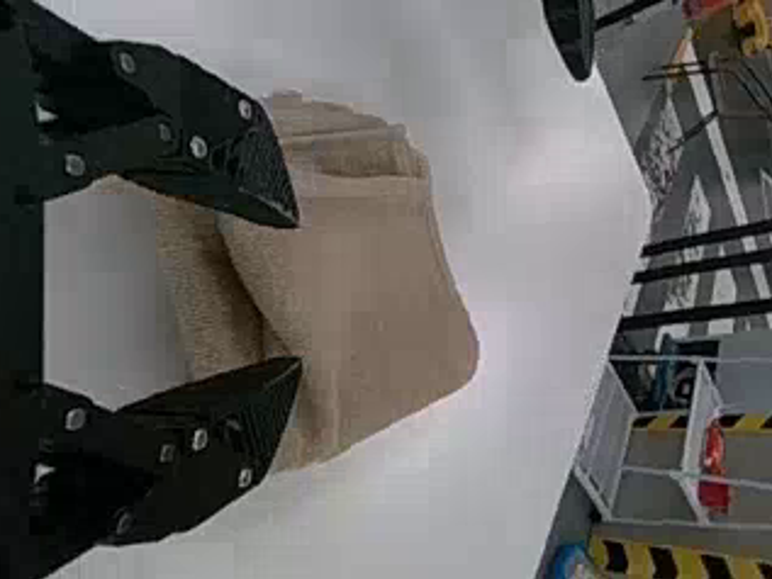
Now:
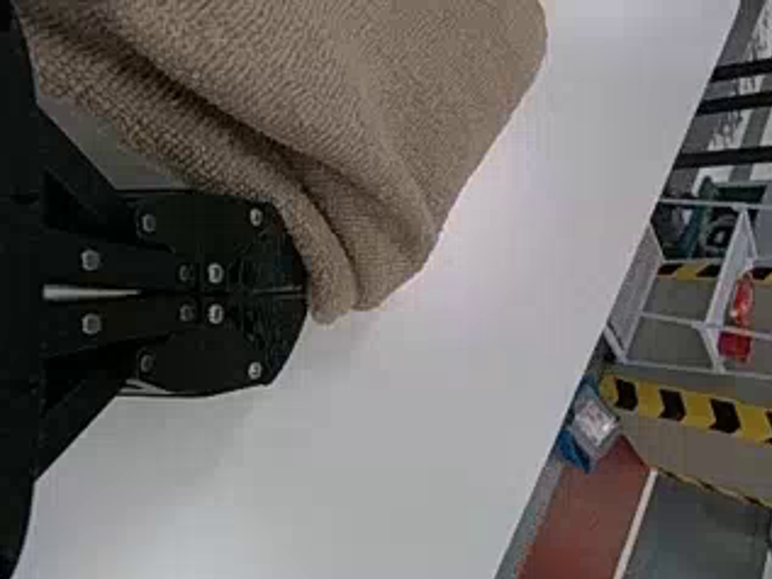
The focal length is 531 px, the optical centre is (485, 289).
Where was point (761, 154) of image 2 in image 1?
[713, 311]
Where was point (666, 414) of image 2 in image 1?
[659, 575]
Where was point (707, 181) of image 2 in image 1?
[666, 337]
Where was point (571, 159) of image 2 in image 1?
[537, 334]
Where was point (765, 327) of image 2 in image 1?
[740, 474]
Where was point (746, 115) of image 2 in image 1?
[695, 278]
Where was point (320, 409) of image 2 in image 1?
[376, 515]
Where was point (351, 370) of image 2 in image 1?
[396, 488]
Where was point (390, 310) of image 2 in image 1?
[420, 444]
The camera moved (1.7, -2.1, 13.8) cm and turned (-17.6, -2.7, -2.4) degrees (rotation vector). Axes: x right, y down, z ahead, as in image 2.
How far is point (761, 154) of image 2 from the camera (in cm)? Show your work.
In image 1: (713, 311)
Lens distortion: small
Corrected for the turn = (713, 311) rotated by (17.6, 2.7, 2.4) degrees = (754, 154)
Disparity in x = 754 − 761 = -7 px, too small to triangulate
Estimated depth ≈ 188.2 cm
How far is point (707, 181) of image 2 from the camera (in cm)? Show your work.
In image 1: (666, 337)
Lens distortion: small
Corrected for the turn = (666, 337) rotated by (17.6, 2.7, 2.4) degrees = (699, 180)
Disparity in x = 699 − 707 = -8 px, too small to triangulate
Estimated depth ≈ 262.2 cm
